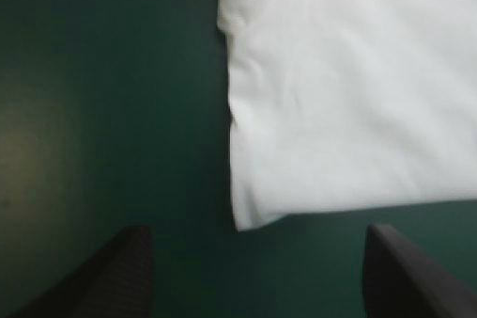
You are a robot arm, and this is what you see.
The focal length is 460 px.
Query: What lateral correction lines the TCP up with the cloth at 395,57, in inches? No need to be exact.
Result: right by 2 inches
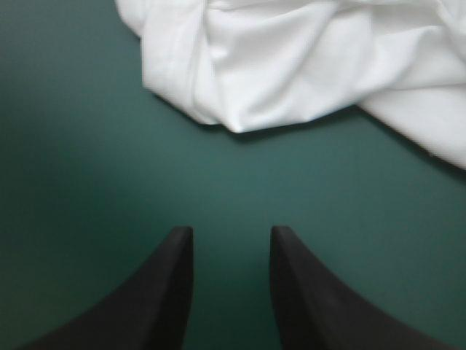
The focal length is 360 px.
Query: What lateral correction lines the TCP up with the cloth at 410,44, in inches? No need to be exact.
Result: right by 5 inches
